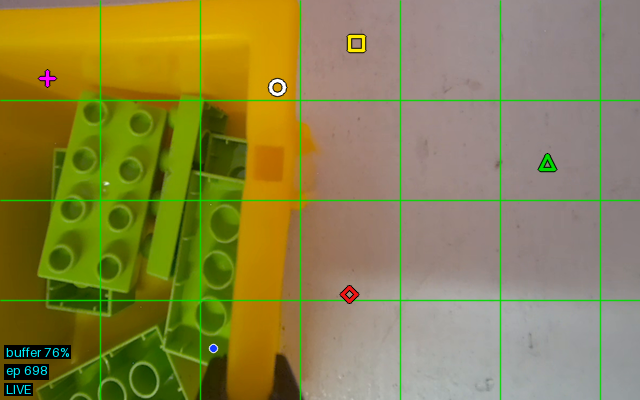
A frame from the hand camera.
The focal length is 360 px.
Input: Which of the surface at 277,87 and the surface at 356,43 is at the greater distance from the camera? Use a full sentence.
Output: Between the surface at 277,87 and the surface at 356,43, the greater distance from the camera belongs to the surface at 356,43.
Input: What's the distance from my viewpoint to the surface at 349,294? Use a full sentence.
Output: From the lens, the surface at 349,294 is about 15 cm away.
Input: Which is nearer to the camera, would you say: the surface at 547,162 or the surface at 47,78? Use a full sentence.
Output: Depth-wise, of the surface at 547,162 and the surface at 47,78, the nearer is the surface at 47,78.
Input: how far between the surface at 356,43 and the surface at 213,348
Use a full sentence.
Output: The 3D distance between the surface at 356,43 and the surface at 213,348 comes to 12 cm.
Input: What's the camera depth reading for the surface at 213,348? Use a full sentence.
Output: The image puts the surface at 213,348 at a depth of 11 cm.
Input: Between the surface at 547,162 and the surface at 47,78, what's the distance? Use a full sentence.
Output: The actual distance between the surface at 547,162 and the surface at 47,78 is close to 18 cm.
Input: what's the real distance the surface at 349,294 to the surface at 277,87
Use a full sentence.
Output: The segment joining the surface at 349,294 and the surface at 277,87 has a length of 9 cm.
